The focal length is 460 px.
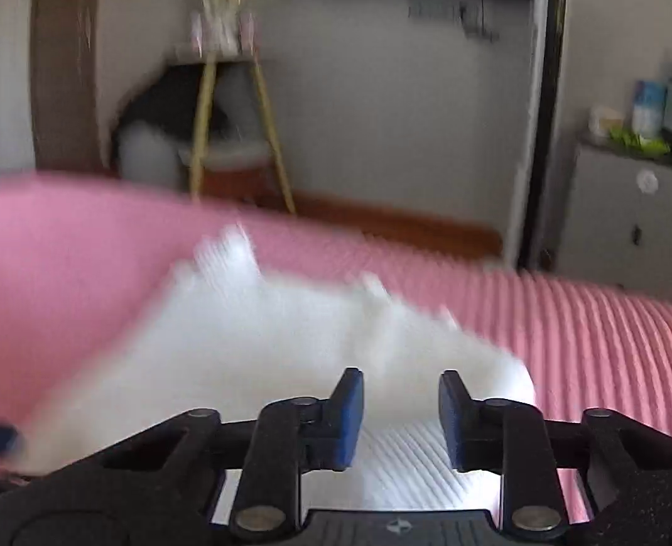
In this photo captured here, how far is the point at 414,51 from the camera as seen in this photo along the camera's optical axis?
1577mm

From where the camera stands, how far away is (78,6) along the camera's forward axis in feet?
7.198

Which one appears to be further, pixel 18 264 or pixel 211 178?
pixel 211 178

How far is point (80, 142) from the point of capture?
254.9 cm

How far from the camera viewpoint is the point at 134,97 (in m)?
1.829

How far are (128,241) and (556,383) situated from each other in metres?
0.392

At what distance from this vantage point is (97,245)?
422mm

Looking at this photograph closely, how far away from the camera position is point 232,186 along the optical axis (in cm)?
187.7

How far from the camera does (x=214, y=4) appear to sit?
59.72 inches

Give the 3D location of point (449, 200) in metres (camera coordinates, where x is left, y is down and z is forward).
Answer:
(-0.430, -0.278, 1.748)

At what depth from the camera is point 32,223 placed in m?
0.475

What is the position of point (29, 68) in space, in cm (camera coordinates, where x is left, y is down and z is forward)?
(219.9, -139.8, 256.7)

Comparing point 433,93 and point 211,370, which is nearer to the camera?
point 211,370

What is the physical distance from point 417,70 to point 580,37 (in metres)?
0.605

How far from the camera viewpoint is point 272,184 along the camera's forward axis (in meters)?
2.048

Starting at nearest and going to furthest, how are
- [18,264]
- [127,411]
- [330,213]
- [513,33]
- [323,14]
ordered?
[127,411] < [18,264] < [513,33] < [323,14] < [330,213]

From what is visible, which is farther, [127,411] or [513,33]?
[513,33]

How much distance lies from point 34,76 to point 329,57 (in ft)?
7.635

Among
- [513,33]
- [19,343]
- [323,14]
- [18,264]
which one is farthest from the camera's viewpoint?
[323,14]

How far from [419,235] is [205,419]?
68.58 inches

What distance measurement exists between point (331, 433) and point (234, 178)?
186.1 cm

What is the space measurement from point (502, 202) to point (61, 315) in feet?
5.231

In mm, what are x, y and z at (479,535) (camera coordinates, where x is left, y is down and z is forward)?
(-18, 34, 52)
